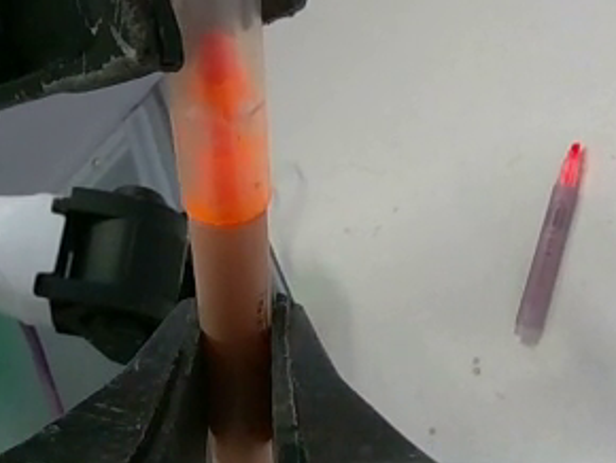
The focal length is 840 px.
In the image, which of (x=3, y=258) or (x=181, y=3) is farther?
(x=3, y=258)

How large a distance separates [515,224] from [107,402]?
38.1cm

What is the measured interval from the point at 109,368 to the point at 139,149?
0.653ft

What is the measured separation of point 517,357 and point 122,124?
47.2cm

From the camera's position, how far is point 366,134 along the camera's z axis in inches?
21.82

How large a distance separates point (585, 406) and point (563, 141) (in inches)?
5.64

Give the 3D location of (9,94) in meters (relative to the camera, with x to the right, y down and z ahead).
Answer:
(-0.050, -0.023, 0.137)

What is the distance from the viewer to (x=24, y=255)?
17.22 inches

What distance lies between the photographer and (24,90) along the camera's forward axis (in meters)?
0.134

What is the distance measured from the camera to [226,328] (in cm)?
12.4

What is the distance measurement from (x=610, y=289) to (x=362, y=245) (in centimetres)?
16.2

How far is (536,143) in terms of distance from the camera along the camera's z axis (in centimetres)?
46.3

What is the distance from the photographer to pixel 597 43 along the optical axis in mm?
461

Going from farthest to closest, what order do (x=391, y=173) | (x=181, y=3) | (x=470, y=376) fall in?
1. (x=391, y=173)
2. (x=470, y=376)
3. (x=181, y=3)

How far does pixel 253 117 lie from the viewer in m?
0.103

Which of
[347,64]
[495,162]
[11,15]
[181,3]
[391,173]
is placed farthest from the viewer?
[347,64]

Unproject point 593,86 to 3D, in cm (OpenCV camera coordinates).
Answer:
(15.3, -7.8, 45.3)

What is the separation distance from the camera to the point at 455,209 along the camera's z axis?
18.94 inches

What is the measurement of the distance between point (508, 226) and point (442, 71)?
0.126 m

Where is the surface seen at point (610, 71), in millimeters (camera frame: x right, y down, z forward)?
(161, -85, 449)

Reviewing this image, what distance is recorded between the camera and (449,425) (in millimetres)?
431

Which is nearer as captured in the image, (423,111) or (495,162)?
(495,162)

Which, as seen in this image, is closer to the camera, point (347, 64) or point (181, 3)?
point (181, 3)
